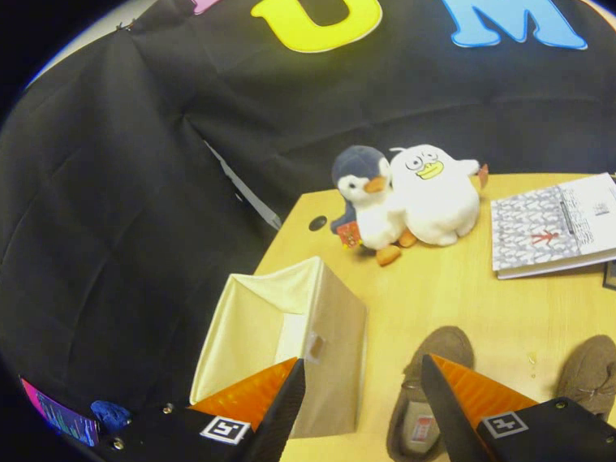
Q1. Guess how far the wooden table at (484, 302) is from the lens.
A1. 33.4 cm.

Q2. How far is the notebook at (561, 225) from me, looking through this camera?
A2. It's about 27.0 cm away.

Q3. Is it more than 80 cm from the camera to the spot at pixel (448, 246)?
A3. nope

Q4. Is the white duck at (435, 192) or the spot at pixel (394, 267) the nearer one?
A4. The white duck at (435, 192) is closest.

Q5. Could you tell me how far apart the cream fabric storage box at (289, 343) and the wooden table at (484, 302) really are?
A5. That's roughly 37.5 cm.

